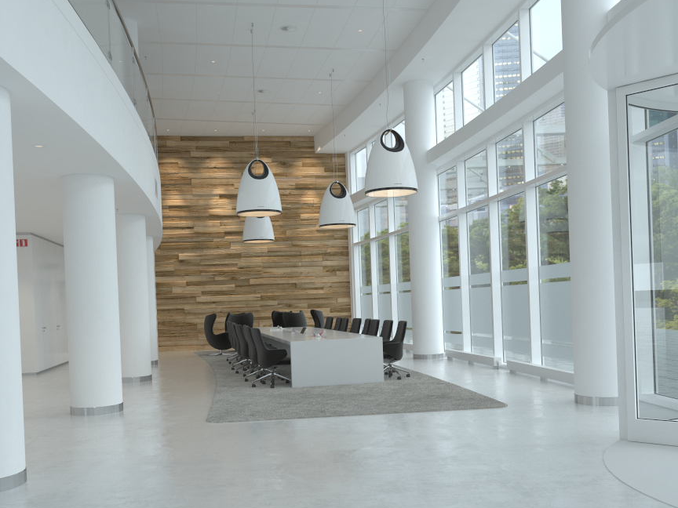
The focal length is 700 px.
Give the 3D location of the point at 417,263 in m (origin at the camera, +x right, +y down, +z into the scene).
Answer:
(1.72, 0.22, 15.43)

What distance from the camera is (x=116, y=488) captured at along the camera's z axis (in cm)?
505

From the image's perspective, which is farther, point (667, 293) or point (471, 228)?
point (471, 228)

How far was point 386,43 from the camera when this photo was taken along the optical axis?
15.0 m

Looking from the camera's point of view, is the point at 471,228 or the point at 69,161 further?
the point at 471,228

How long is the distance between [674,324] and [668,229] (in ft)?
2.66

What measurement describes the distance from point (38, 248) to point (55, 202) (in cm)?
495

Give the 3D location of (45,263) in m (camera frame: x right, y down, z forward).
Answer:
(-6.85, 0.21, 16.12)

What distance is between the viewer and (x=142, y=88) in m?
11.5

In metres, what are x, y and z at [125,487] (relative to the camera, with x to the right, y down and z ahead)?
(-1.60, 1.75, 5.09)

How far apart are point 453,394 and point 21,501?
5.95 m

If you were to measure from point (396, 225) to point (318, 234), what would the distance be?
393cm

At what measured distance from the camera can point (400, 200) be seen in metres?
19.0

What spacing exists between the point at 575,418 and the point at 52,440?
5.53 m

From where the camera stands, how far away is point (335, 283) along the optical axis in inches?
886

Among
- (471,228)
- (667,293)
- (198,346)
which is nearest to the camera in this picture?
(667,293)

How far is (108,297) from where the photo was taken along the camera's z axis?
29.4ft

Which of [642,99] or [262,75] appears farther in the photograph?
[262,75]

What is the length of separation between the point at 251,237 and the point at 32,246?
5.75 m

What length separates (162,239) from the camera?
21611mm

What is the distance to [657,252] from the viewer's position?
6031 mm

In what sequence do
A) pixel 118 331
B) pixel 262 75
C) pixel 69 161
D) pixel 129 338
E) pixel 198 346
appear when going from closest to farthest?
pixel 69 161 < pixel 118 331 < pixel 129 338 < pixel 262 75 < pixel 198 346

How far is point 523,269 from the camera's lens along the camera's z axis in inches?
480
